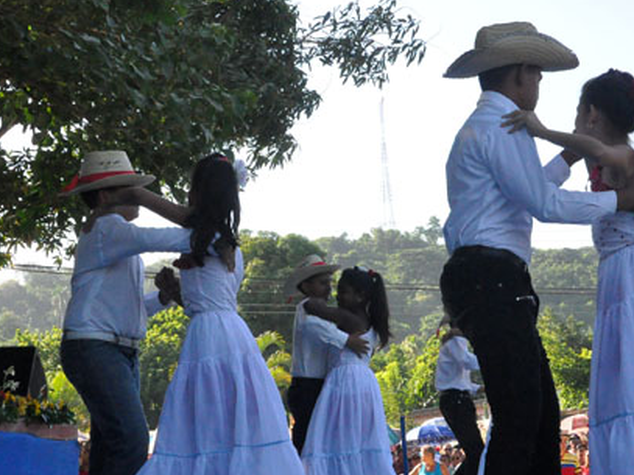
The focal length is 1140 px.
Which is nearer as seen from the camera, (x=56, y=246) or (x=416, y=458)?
(x=56, y=246)

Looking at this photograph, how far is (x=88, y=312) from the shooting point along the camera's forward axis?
4977 mm

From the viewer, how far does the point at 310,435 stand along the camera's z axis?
7863 millimetres

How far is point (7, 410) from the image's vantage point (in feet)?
30.5

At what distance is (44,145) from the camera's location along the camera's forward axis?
12625 millimetres

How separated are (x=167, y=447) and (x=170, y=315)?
71.3 m

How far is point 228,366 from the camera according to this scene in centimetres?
483

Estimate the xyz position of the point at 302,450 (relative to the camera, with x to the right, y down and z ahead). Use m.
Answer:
(-0.10, 1.49, 7.92)

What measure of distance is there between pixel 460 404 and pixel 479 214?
557cm

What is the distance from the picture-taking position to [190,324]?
491 centimetres

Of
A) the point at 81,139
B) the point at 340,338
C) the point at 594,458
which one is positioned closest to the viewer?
the point at 594,458

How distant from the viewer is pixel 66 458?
11.1 meters

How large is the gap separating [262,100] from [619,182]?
35.1 ft

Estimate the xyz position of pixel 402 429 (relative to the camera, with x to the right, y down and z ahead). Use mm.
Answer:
(1075, 2408, 14204)

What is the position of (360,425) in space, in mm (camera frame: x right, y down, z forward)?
(304, 1315, 7899)

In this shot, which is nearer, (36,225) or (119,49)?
(119,49)

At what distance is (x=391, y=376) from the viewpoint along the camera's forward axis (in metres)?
63.5

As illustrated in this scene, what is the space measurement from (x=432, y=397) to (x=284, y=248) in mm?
17608

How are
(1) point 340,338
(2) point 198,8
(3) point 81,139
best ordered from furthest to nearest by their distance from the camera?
(2) point 198,8
(3) point 81,139
(1) point 340,338

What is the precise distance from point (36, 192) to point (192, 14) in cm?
310

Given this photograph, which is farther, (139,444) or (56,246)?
(56,246)

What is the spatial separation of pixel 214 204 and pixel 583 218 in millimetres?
1662

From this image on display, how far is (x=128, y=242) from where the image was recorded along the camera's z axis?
15.7ft
